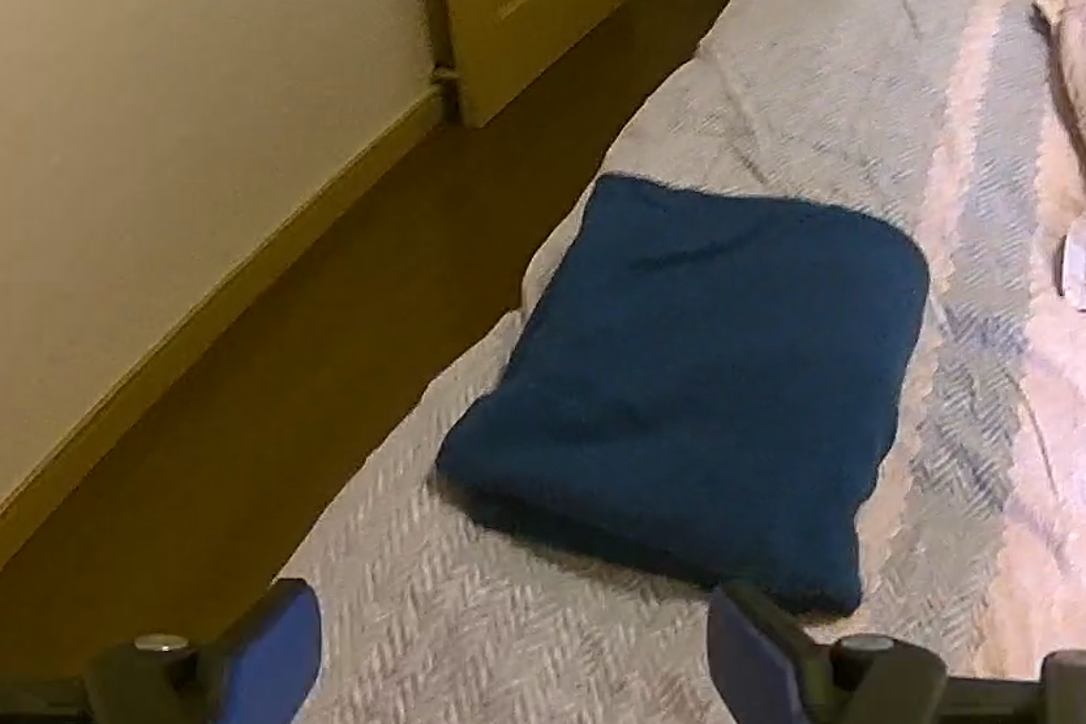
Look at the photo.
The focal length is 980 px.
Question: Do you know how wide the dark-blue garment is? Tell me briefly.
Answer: Close to 9.4 inches.

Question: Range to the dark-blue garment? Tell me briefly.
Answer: Approximately 21.8 inches.

